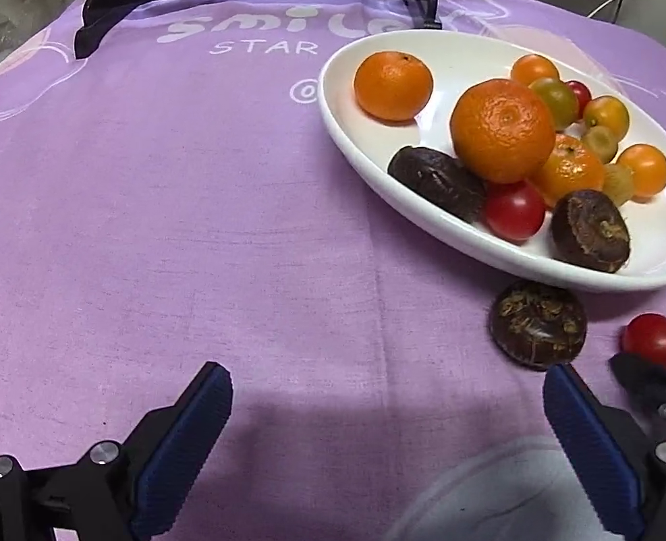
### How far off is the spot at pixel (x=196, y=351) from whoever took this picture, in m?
0.156 m.

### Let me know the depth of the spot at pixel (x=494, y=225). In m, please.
0.172 m.

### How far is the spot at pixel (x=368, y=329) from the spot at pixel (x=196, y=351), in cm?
6.9 cm.

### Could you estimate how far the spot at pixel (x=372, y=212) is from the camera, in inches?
7.9 in.

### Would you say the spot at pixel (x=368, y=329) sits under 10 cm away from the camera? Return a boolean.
False

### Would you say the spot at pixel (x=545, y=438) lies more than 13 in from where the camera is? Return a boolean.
False

